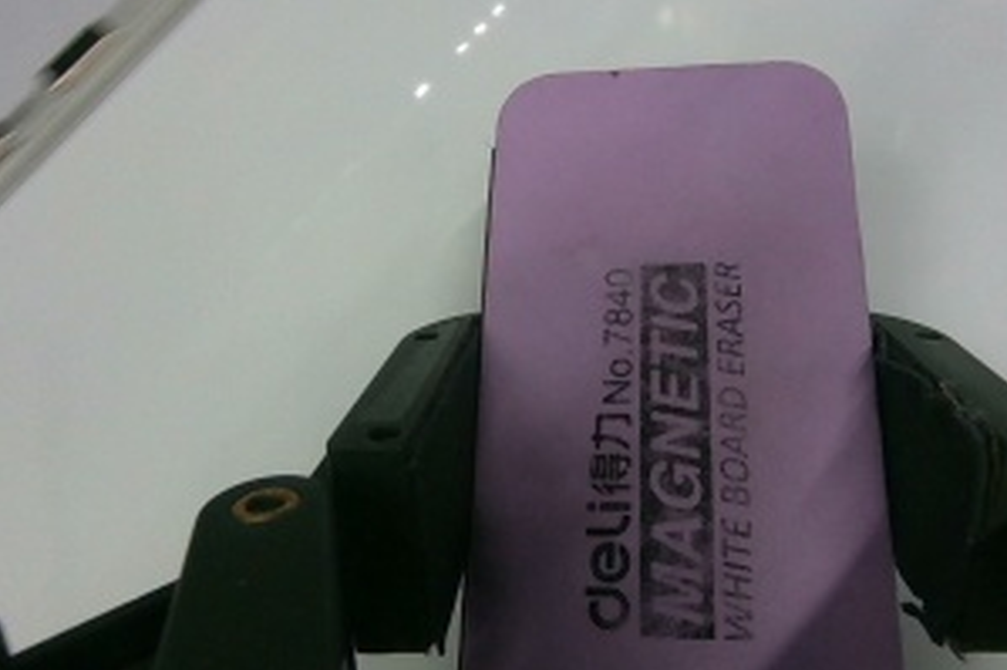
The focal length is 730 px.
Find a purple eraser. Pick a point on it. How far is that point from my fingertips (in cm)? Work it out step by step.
Where the fingertips would meet: pixel (665, 389), depth ≈ 11.2 cm
Purple eraser: pixel (681, 597), depth ≈ 7.4 cm
Ahead = object depth − fingertip depth = 7.4 − 11.2 = -3.8 cm
Right of the fingertips ≈ -0.2 cm
Down from the fingertips ≈ 1.9 cm
Distance = √(ahead² + right² + down²) = √((-3.8)² + (-0.2)² + 1.9²) = 4.3 cm
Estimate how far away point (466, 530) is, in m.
0.08
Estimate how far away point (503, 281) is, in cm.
8.8
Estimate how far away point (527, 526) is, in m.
0.08
